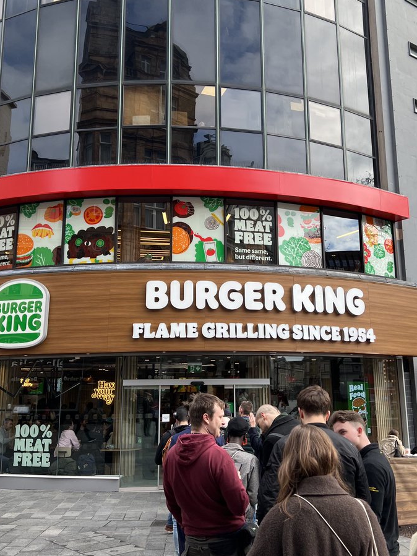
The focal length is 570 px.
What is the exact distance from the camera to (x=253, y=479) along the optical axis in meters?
5.52

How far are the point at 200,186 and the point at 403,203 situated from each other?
682cm

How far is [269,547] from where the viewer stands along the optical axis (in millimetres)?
2868

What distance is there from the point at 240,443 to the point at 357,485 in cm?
218

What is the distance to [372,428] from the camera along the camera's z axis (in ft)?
53.6

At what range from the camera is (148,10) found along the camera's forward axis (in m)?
16.0

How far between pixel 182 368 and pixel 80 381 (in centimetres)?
264

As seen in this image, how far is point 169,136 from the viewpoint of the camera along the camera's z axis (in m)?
15.3

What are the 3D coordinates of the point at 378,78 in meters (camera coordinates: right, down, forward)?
(5.59, -6.54, 18.48)

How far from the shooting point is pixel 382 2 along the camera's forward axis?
19207 mm

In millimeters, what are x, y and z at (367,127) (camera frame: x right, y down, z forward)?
(5091, -4805, 18027)

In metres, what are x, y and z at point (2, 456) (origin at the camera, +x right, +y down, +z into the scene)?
(-5.27, 4.58, 14.79)

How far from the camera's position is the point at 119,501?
12824 mm

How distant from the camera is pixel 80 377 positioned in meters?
14.7

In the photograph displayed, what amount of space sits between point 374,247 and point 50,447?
10.6m

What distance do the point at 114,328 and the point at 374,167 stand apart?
978cm

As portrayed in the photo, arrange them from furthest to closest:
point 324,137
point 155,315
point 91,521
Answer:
point 324,137 → point 155,315 → point 91,521

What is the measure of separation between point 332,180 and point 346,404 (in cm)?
631

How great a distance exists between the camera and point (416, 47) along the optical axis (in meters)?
20.0

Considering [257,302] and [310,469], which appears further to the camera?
[257,302]

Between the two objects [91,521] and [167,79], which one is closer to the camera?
[91,521]

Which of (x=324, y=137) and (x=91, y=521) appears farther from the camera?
(x=324, y=137)

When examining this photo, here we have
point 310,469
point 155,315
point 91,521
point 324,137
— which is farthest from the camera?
point 324,137
